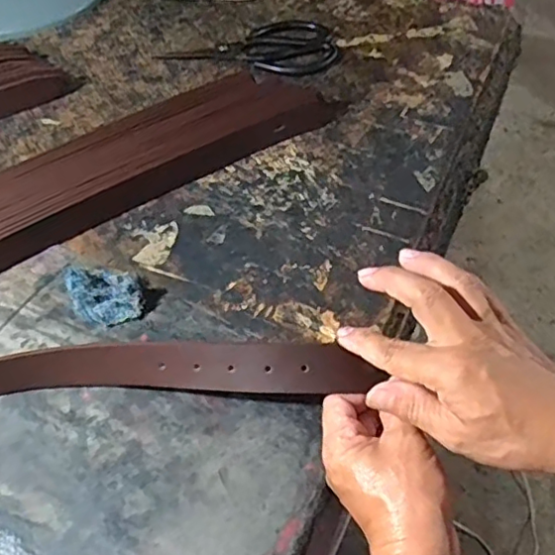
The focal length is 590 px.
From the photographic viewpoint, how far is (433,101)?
25.71 inches

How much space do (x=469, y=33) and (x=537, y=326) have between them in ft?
2.97

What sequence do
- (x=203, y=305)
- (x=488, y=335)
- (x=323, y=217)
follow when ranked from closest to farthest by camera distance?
(x=488, y=335), (x=203, y=305), (x=323, y=217)

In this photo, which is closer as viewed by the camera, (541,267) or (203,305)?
(203,305)

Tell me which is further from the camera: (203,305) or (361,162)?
(361,162)

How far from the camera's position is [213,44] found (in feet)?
2.35

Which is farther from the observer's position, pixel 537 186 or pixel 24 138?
pixel 537 186

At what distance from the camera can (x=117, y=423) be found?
1.382ft

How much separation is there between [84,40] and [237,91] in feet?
0.83

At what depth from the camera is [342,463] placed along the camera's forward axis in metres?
0.37

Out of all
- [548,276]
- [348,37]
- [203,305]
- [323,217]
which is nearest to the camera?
[203,305]

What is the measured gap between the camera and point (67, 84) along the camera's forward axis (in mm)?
671

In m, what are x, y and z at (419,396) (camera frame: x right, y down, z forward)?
(0.086, 0.072, 0.358)

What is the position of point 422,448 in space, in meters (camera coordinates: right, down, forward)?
(0.087, 0.102, 0.355)

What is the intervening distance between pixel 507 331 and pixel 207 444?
21.3cm

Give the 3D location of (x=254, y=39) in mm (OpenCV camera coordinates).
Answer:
(-28, -287, 715)

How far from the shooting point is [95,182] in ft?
1.78

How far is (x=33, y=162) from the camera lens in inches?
20.71

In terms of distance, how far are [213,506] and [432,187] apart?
0.35m

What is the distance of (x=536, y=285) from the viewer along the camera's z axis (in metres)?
1.50

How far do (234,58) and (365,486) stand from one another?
1.725ft

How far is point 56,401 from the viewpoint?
43.1 cm

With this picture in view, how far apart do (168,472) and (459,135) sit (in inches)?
17.50
